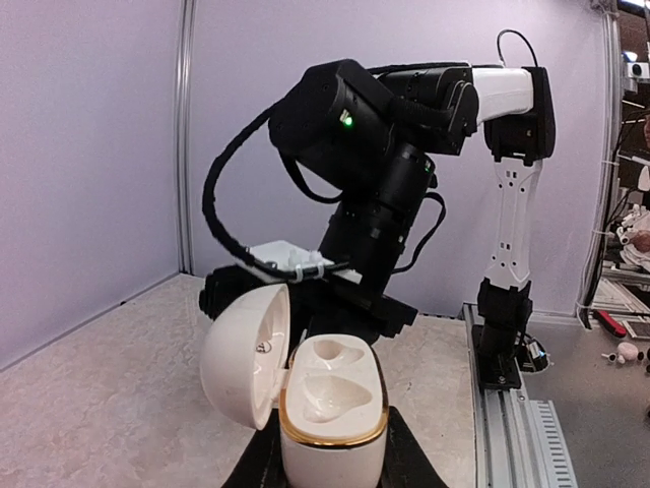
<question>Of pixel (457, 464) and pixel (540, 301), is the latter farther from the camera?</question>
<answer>yep</answer>
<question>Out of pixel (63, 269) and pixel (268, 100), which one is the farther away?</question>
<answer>pixel (268, 100)</answer>
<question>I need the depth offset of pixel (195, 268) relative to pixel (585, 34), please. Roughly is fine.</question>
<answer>44cm</answer>
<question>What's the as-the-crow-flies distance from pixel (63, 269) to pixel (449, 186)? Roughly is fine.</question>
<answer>81cm</answer>
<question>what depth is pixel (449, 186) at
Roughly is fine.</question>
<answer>72cm</answer>
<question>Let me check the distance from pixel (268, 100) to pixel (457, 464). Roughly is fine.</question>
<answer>79cm</answer>
